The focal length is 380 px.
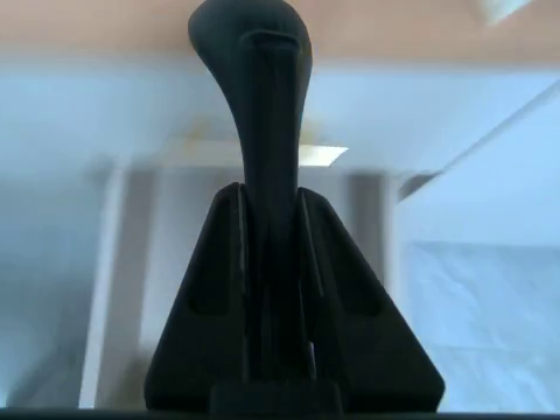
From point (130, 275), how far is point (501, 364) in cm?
85.3

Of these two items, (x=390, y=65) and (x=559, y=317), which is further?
(x=559, y=317)

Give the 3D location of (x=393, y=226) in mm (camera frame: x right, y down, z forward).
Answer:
(136, 20, 477)

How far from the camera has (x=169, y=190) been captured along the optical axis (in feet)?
1.486

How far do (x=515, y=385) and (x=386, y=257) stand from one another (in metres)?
0.676

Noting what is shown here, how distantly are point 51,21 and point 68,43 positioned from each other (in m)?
0.017

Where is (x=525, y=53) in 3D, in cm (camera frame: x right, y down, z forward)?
(13.5, -8.7, 22.4)

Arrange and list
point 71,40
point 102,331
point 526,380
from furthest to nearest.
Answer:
point 526,380 > point 102,331 > point 71,40

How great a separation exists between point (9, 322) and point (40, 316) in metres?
0.087

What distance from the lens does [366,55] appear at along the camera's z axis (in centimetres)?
22.0

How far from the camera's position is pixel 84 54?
0.213m

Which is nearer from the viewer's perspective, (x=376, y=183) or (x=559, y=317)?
(x=376, y=183)

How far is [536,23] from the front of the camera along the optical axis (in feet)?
0.755

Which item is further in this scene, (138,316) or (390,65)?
(138,316)

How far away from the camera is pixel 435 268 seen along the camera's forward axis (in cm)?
96.3

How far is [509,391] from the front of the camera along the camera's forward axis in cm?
90.0

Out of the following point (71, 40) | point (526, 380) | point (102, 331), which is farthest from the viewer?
point (526, 380)

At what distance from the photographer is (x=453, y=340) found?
0.923 metres

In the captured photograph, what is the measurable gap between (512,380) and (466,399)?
0.365ft

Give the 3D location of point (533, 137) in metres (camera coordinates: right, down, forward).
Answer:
(0.203, -0.059, 0.327)

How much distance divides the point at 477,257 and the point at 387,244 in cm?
61.2

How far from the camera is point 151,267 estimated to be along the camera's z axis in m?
0.563

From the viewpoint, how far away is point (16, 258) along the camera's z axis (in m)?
0.974
